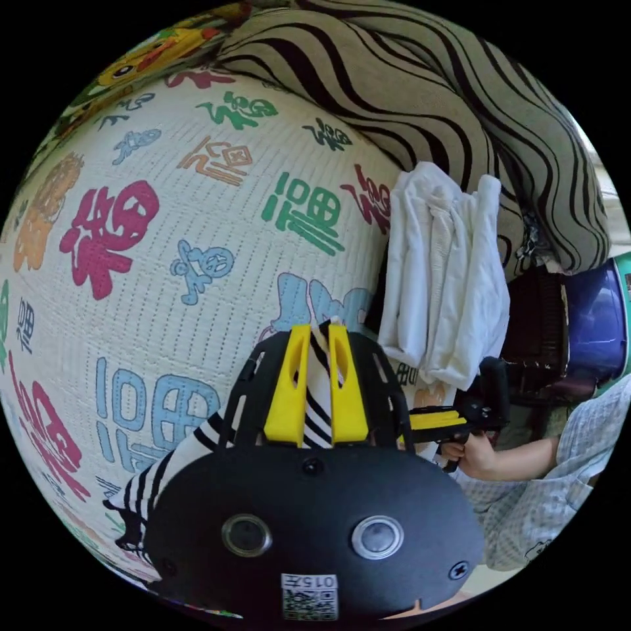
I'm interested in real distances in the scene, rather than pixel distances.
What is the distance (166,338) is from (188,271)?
67 millimetres

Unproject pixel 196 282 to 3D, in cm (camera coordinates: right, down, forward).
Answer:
(-11.6, -3.8, 15.0)

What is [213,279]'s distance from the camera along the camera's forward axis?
6.23 inches

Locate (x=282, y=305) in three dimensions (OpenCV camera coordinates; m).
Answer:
(-0.038, -0.019, 0.195)

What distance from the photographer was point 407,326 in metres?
0.173

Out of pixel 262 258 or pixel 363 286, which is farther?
pixel 363 286

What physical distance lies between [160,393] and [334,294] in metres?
0.225

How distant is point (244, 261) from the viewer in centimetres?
17.3

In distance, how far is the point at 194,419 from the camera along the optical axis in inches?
5.79

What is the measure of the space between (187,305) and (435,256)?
0.837 ft

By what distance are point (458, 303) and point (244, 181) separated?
0.883ft

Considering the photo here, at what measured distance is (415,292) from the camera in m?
0.172

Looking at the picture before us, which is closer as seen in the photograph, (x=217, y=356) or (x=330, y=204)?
(x=217, y=356)

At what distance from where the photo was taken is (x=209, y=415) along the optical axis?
15.6cm

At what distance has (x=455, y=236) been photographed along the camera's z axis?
152mm

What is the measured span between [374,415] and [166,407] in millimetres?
192

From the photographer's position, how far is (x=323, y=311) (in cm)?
22.2

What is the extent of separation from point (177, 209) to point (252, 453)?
0.714 ft

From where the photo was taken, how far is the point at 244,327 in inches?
6.92

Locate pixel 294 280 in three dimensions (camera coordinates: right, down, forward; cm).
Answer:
(-2.7, -4.7, 20.2)

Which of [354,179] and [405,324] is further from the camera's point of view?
[354,179]
